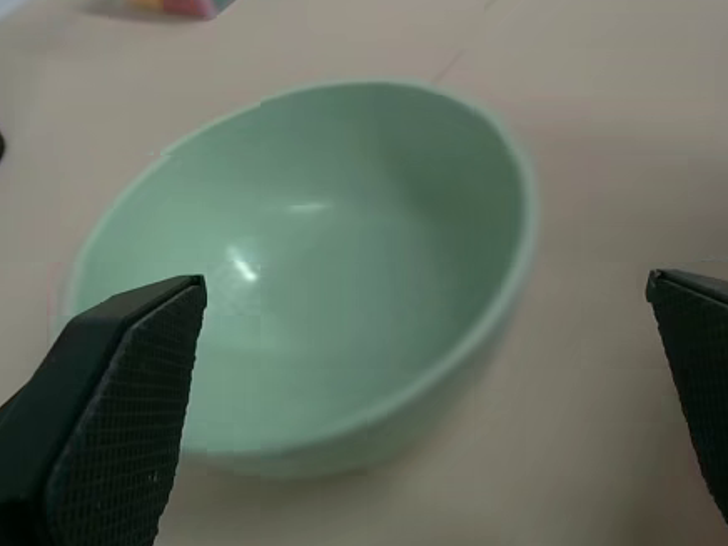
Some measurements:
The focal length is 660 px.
1. Depth estimate for pixel [109, 229], please.
A. 213 mm
B. 104 mm
C. 51 mm
A.
2. Depth estimate for pixel [72, 301], please.
A. 192 mm
B. 70 mm
C. 116 mm
A.
3. Depth estimate for pixel [364, 336], please.
A. 224 mm
B. 1515 mm
C. 424 mm
D. 801 mm
A.
4. Depth estimate for pixel [518, 241], please.
A. 357 mm
B. 723 mm
C. 176 mm
D. 1466 mm
C.
5. Depth estimate for pixel [117, 448], please.
A. 69 mm
B. 135 mm
C. 265 mm
D. 520 mm
A.
6. Depth estimate for pixel [124, 488], please.
A. 71 mm
B. 129 mm
A.
7. Guess how far pixel [682, 308] is from the lens.
A. 57 mm
B. 94 mm
C. 21 mm
D. 34 mm
B.
